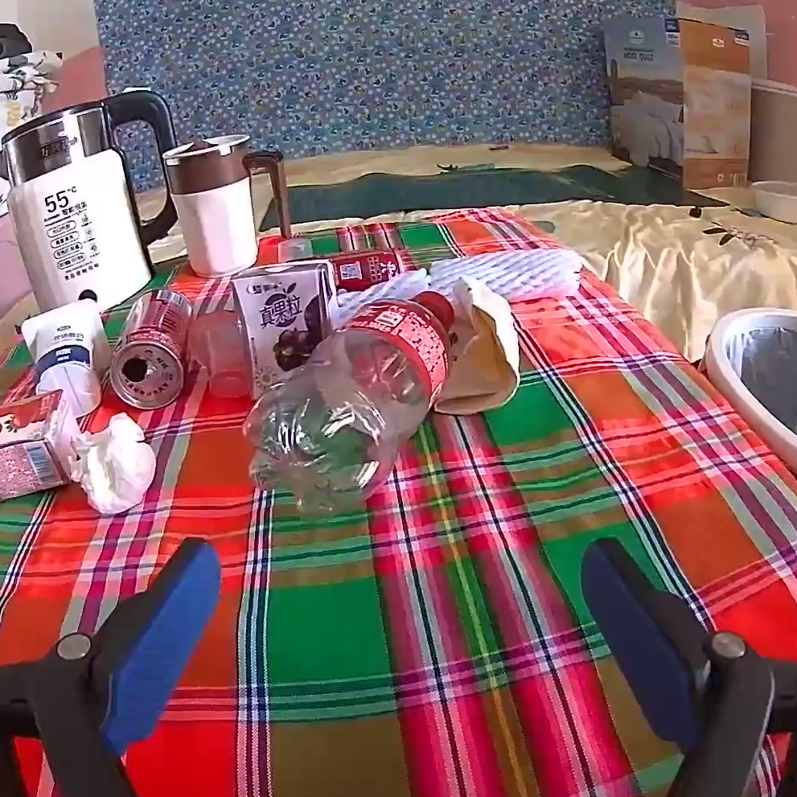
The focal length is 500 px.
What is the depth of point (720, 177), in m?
1.12
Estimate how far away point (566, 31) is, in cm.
120.6
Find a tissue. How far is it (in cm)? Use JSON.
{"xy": [116, 461], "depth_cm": 20.1}
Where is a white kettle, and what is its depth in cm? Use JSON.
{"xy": [80, 232], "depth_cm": 38.8}
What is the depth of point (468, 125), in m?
1.40
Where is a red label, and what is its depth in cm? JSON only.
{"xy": [410, 326], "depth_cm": 22.9}
